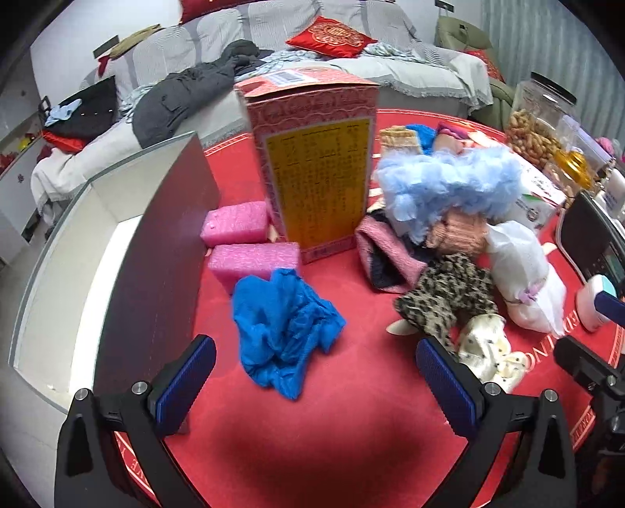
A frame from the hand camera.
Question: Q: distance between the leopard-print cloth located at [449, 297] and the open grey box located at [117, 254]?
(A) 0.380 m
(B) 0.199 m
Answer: (A)

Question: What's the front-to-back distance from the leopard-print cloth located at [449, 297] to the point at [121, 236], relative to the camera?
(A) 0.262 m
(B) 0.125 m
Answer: (B)

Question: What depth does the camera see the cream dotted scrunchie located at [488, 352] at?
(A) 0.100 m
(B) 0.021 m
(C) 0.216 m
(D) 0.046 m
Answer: (A)

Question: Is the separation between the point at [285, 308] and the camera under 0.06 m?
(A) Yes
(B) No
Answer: (B)

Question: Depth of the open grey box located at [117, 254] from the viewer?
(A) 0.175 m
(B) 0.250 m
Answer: (B)

